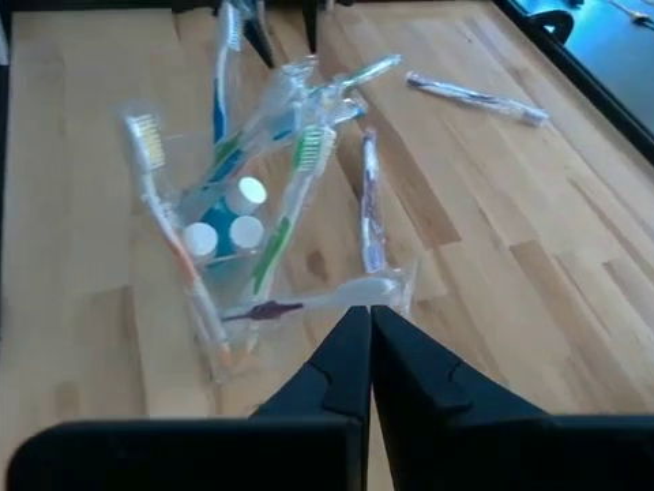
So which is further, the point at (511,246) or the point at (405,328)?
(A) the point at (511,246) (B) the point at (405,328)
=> A
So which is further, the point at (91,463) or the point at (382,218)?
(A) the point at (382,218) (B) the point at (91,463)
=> A
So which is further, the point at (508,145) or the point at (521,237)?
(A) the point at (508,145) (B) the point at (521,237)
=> A
